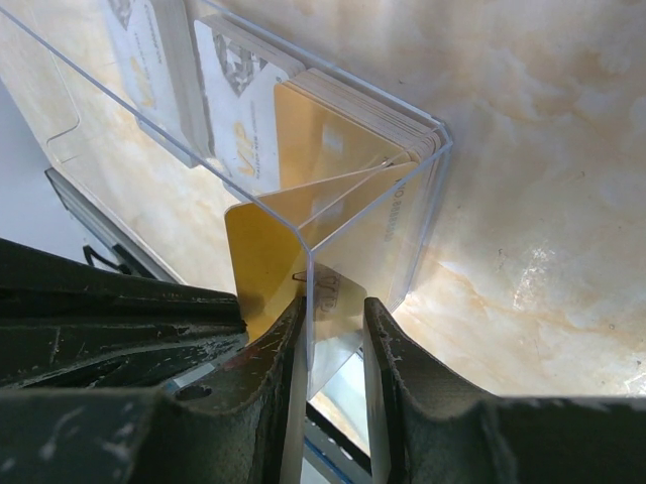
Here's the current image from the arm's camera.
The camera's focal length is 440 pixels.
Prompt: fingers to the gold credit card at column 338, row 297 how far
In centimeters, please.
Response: approximately 1.0cm

